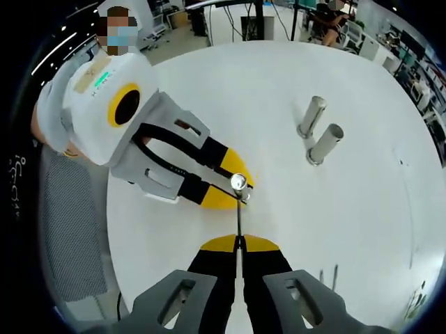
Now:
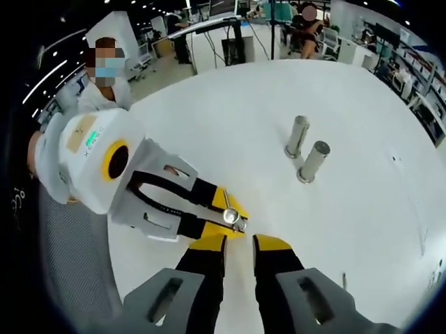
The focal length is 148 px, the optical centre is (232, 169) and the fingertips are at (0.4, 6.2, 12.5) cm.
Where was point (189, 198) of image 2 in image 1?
[196, 158]
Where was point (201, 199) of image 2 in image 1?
[209, 159]
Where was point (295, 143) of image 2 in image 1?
[308, 123]
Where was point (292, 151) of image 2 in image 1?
[304, 131]
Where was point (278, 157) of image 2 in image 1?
[289, 135]
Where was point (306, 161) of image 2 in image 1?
[317, 143]
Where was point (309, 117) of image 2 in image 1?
[325, 100]
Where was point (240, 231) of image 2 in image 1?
[243, 202]
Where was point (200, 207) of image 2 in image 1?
[206, 168]
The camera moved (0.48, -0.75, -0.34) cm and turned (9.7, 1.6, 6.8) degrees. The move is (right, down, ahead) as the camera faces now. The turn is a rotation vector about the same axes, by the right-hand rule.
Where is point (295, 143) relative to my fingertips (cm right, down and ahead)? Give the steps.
Match in image 1: (308, 123)
Lens distortion: too large to triangulate
Depth ≈ 18.2 cm
Right of the camera ≈ 8.3 cm
Down from the camera ≈ -3.5 cm
From the fingertips = (right, down, depth) - fingertips = (8.3, -3.5, 18.2) - (0.4, 6.2, 12.5) = (7.9, -9.7, 5.7) cm
Between the fingers? no
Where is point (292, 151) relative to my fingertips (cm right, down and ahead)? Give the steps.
Match in image 1: (304, 131)
Lens distortion: too large to triangulate
Depth ≈ 19.6 cm
Right of the camera ≈ 8.5 cm
Down from the camera ≈ -2.6 cm
From the fingertips = (right, down, depth) - fingertips = (8.5, -2.6, 19.6) - (0.4, 6.2, 12.5) = (8.1, -8.8, 7.1) cm
Between the fingers? no
